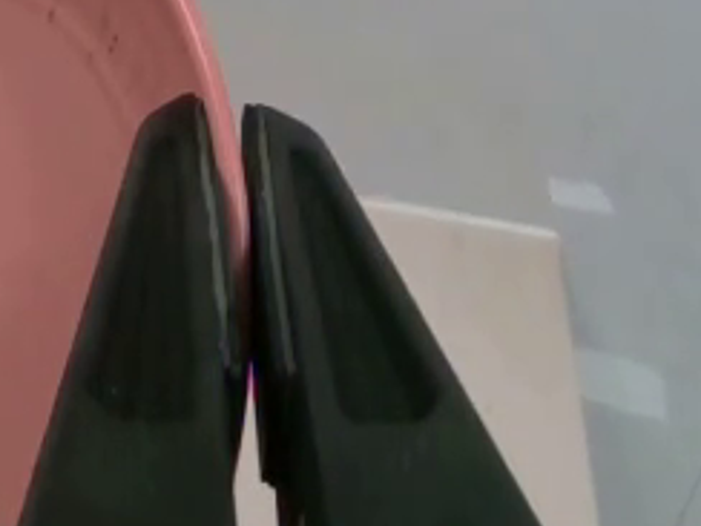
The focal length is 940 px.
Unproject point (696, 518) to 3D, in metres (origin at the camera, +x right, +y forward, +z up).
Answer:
(0.292, 0.933, -0.220)

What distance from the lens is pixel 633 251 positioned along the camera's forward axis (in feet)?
2.559

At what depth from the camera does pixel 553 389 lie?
0.659m

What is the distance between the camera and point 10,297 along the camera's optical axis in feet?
0.519

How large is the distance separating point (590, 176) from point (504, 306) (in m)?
0.121

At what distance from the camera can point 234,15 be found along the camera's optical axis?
69.3cm

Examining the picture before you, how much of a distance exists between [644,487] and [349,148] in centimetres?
41.4

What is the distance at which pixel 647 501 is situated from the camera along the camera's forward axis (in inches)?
36.46

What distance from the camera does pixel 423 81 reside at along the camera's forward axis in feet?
2.341

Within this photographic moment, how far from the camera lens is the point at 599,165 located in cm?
74.1

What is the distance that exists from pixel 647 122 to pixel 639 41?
0.062 metres

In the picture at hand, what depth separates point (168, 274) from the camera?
100mm

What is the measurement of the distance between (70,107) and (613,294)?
0.696 meters

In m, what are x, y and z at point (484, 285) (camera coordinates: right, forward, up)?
(0.092, 0.727, -0.015)

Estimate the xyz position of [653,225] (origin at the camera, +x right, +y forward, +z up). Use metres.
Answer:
(0.219, 0.766, 0.031)

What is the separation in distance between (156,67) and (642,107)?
2.031 feet

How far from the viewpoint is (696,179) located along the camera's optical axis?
2.432 ft
